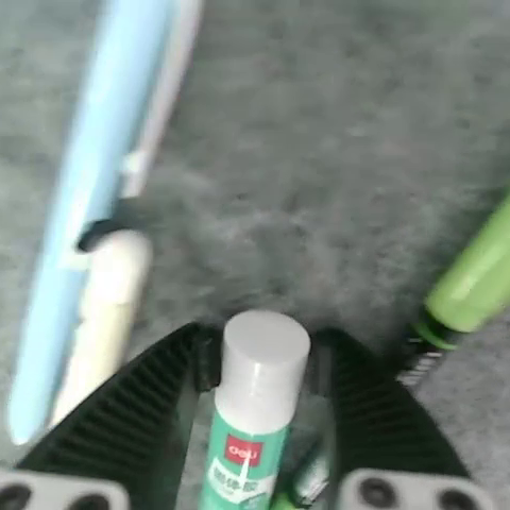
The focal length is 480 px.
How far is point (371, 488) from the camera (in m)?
0.07
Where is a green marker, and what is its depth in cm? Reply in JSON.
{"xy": [504, 250], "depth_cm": 10.1}
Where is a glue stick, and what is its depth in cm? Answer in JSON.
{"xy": [253, 415], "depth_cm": 11.4}
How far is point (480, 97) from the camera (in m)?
0.09
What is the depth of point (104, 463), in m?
0.08
